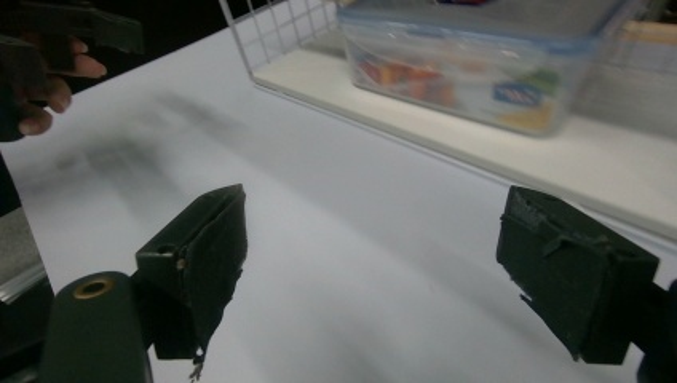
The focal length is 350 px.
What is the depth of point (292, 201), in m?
0.25
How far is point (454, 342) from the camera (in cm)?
16.6
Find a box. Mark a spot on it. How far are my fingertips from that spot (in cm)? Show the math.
Where the fingertips would meet: pixel (365, 211), depth ≈ 11.2 cm
Box: pixel (487, 64), depth ≈ 22.2 cm
Forward = object depth − fingertip depth = 22.2 − 11.2 = 11.0 cm
Right of the fingertips ≈ 8.7 cm
Down from the fingertips ≈ -8.8 cm
Distance = √(forward² + right² + down²) = √(11.0² + 8.7² + (-8.8)²) = 16.6 cm
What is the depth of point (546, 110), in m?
0.22
